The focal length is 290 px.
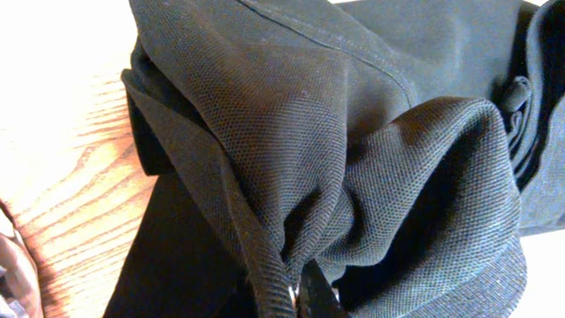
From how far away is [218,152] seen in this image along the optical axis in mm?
105

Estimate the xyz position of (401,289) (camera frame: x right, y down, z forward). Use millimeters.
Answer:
(45, 49, 109)

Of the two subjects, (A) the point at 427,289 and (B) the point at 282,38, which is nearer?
(A) the point at 427,289

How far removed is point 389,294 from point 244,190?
7.0cm

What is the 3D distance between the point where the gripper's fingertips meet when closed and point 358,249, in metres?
0.03

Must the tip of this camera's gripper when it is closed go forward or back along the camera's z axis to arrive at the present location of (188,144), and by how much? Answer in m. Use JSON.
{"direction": "forward", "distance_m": 0.021}

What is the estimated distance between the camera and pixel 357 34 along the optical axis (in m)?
0.20

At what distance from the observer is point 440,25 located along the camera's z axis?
0.706 feet

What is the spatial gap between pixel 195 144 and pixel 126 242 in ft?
0.43

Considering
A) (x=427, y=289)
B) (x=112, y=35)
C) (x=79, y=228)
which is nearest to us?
(x=427, y=289)

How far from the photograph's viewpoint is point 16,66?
0.542 feet

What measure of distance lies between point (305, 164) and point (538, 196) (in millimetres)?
276

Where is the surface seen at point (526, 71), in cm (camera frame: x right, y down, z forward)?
(20.7, -7.5, 24.1)

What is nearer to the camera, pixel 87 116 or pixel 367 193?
pixel 367 193

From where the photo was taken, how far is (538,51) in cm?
22.8

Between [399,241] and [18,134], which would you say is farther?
[18,134]

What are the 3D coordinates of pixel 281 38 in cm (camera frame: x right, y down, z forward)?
(-0.2, -7.3, 17.2)

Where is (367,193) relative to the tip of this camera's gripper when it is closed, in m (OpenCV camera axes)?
(0.033, -0.021, 0.015)

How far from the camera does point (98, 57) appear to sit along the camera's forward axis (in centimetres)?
17.2

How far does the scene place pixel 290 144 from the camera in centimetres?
10.2

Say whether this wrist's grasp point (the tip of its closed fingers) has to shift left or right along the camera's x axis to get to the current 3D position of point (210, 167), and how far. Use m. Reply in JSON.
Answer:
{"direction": "left", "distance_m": 0.026}

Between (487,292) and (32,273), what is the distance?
0.833 ft

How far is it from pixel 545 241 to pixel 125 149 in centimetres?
37.5

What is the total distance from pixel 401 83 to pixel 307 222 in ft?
0.50

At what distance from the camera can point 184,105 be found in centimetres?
12.5

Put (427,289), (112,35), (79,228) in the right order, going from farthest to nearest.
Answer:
(79,228) → (112,35) → (427,289)

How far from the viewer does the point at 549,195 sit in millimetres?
260
